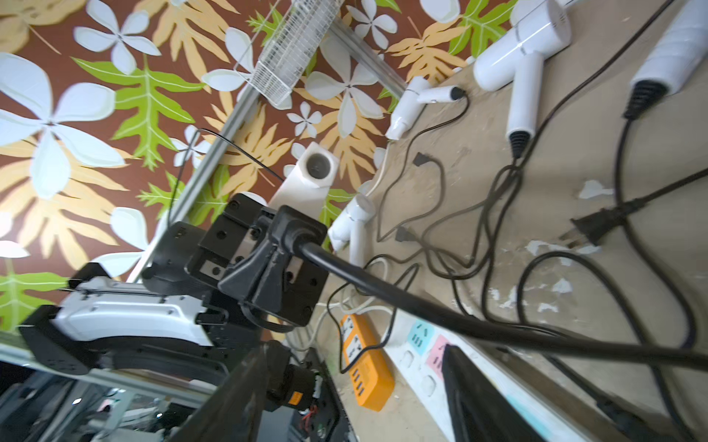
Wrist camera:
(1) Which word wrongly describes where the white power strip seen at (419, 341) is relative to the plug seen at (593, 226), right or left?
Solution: Right.
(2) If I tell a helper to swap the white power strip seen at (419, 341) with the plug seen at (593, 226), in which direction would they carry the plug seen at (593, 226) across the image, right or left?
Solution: Left.
